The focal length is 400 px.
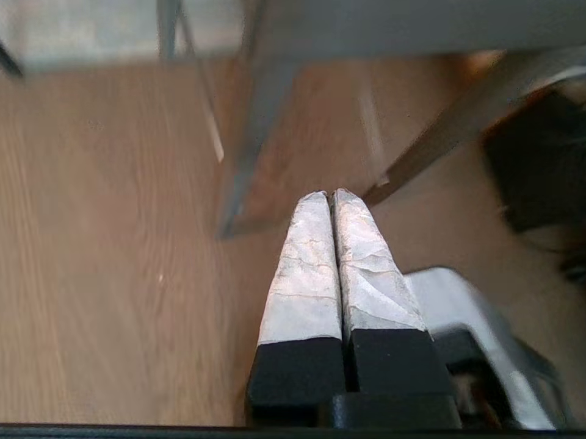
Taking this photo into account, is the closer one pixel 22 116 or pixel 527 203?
pixel 22 116

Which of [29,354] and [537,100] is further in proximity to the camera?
[537,100]

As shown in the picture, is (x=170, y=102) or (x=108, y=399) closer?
(x=108, y=399)

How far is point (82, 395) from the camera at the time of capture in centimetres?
68.3

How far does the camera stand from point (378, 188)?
0.832 metres

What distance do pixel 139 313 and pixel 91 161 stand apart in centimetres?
31.4

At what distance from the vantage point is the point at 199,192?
2.724 feet

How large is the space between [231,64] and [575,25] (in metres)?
0.714

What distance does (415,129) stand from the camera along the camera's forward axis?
1037 mm

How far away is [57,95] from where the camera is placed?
802 millimetres

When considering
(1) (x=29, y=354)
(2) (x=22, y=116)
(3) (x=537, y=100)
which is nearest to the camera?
(1) (x=29, y=354)

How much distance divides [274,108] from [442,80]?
0.885 m

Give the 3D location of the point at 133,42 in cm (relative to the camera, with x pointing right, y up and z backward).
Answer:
(-35.0, 38.8, -87.5)

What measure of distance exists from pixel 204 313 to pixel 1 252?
1.231ft

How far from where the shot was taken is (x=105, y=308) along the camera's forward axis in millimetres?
726

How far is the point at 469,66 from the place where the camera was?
3.769 ft

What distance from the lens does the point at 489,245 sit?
0.997 meters

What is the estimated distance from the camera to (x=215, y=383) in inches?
29.29

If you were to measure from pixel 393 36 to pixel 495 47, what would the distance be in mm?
130

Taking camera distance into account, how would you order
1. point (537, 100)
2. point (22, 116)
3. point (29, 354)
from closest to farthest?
1. point (29, 354)
2. point (22, 116)
3. point (537, 100)

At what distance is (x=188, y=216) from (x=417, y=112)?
2.142 feet

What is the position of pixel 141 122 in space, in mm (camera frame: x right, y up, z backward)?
(-315, 203, -833)

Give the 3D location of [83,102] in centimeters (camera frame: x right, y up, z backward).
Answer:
(-42.6, 24.0, -81.2)
